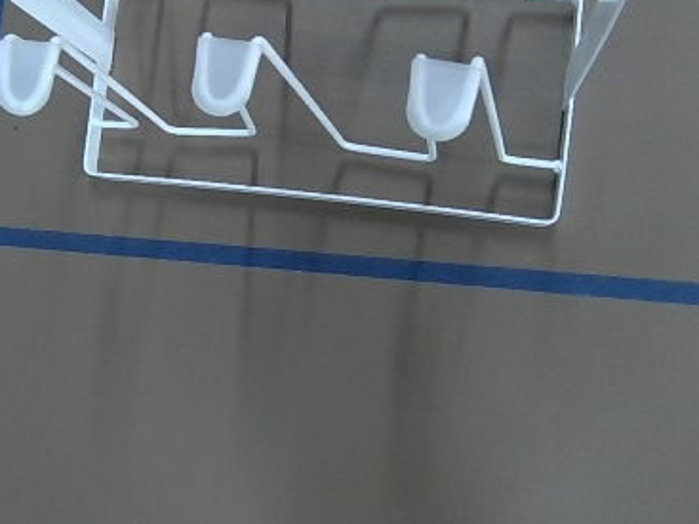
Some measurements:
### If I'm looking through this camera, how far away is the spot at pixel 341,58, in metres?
0.423

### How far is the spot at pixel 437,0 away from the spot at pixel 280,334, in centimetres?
17.6

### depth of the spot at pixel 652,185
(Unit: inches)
16.0

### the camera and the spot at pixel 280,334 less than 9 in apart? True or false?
false

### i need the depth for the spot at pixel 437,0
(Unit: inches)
16.5

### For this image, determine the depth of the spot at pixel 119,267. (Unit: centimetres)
43.4

